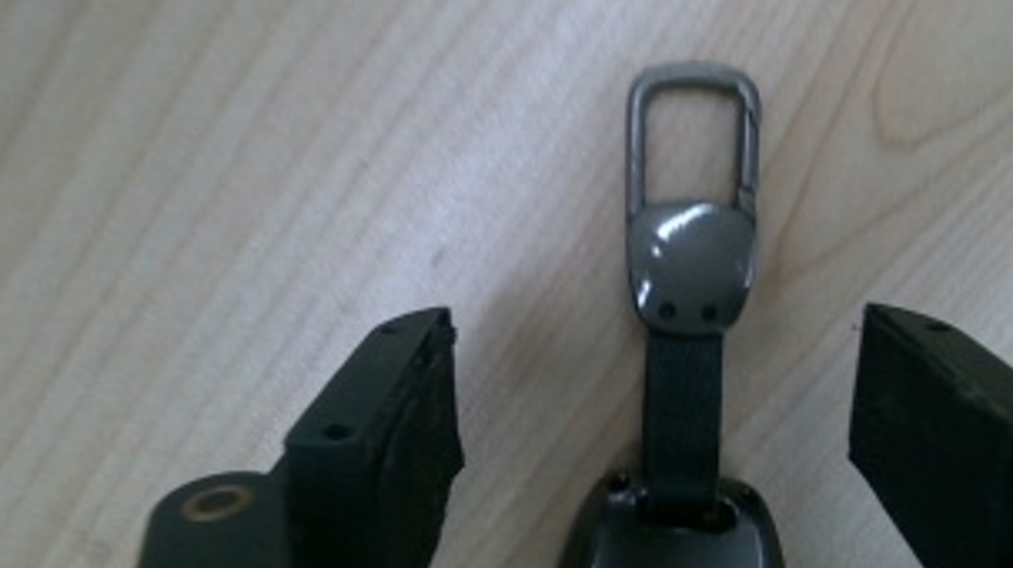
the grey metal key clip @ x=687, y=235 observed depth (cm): 12
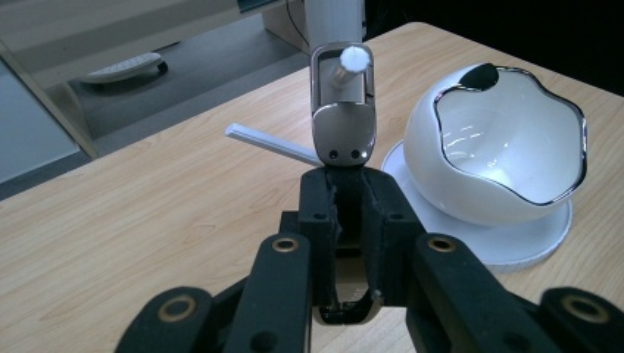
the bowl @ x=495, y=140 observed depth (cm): 30
